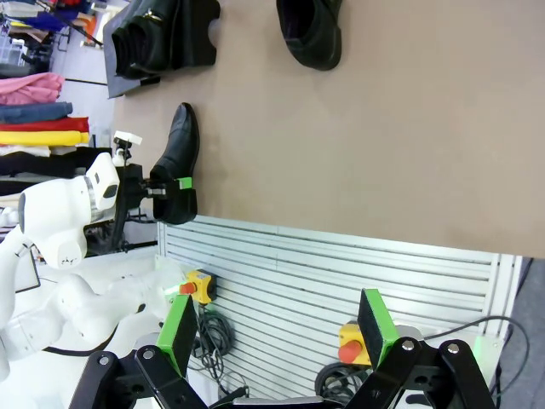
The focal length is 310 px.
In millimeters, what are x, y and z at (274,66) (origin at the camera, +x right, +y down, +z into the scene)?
(4, -267, 531)

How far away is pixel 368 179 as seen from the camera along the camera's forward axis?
45.0 cm

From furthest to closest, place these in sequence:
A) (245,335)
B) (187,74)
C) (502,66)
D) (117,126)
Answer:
(117,126)
(245,335)
(187,74)
(502,66)

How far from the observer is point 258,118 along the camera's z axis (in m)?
0.56

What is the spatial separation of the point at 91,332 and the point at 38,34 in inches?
257.19

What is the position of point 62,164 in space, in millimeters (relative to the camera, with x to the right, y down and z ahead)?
(-1303, -290, 1603)

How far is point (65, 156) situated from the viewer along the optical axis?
1620 mm

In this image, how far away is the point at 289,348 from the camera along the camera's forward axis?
743 millimetres

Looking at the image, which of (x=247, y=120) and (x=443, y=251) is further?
(x=247, y=120)

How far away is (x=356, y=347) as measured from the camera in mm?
541

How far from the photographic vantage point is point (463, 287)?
48.3 centimetres

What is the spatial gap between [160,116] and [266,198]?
0.41 m

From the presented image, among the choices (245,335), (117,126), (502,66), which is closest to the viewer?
(502,66)

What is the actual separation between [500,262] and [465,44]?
36.7cm

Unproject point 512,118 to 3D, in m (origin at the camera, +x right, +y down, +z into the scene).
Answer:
(0.317, -0.123, 0.309)

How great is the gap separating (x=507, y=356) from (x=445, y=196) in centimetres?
122.0

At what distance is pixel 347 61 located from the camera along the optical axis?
445 mm

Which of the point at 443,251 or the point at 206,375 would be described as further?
the point at 206,375

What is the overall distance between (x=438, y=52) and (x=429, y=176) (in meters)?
0.18

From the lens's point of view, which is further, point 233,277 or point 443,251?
point 233,277

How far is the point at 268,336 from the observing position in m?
0.78

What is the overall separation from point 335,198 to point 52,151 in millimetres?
1843

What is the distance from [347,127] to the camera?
46.2 cm
